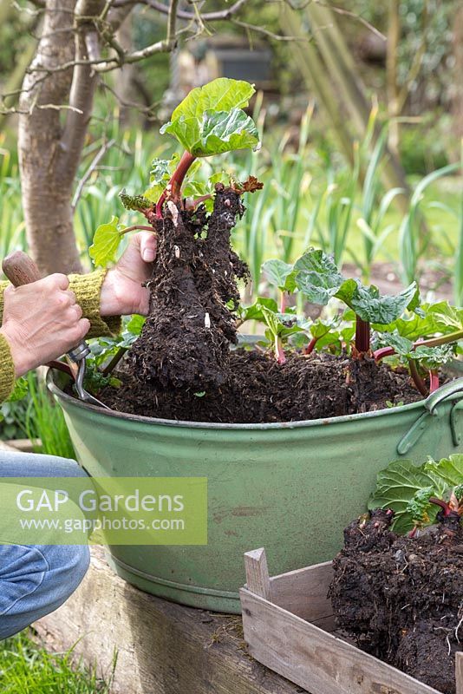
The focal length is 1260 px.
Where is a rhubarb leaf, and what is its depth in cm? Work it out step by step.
Location: (214, 119)
Edges: (161, 133), (253, 93)
Size in the image = √((253 − 161)² + (133 − 93)²) = 100 px
Physical size ≈ 12.3 cm
Distance from the camera = focal length × physical size / size in the image = 1260 × 12.3 / 100 = 155.0 cm
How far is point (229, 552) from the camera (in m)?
1.583
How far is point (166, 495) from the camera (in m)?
1.574
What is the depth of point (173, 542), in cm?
160.9
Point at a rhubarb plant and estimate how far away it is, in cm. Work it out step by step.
Location: (176, 174)
Edges: (98, 265), (251, 84)
Size in the image = √((251 − 98)² + (265 − 84)²) = 237 px
Physical size ≈ 29.5 cm
Distance from the camera = focal length × physical size / size in the image = 1260 × 29.5 / 237 = 156.8 cm
